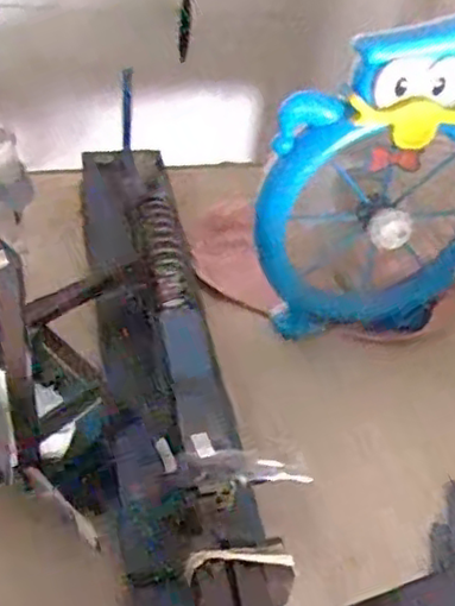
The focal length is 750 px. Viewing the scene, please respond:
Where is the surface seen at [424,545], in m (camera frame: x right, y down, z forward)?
(0.156, 0.193, 0.615)

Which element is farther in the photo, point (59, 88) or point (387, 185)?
point (59, 88)

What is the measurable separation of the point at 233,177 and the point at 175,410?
1.457 feet

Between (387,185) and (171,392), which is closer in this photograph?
(171,392)

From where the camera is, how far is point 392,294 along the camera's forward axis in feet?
2.542

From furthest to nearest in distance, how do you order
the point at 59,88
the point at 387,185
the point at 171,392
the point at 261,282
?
the point at 59,88 → the point at 261,282 → the point at 387,185 → the point at 171,392

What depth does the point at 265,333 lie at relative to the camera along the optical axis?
784mm

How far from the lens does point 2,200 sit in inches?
28.45

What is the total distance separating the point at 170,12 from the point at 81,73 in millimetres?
205

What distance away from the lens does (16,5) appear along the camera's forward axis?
3.703 feet

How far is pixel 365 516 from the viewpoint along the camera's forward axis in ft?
2.076

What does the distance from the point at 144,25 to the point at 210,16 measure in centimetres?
11.6

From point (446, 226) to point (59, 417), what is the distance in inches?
16.96

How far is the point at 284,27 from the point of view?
134.7 centimetres

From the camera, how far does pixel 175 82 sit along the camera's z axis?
1425mm

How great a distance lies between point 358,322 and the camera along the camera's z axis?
780 millimetres

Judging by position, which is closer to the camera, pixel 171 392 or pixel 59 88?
pixel 171 392

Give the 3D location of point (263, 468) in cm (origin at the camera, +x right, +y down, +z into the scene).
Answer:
(2.1, 9.8, 45.1)

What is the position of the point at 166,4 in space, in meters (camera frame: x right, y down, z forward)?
(-0.102, -0.499, 1.220)

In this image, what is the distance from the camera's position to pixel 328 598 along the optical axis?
0.558m

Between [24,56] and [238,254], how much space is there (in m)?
0.643

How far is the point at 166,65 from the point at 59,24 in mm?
238

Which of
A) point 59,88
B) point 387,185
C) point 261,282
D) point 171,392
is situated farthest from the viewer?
point 59,88
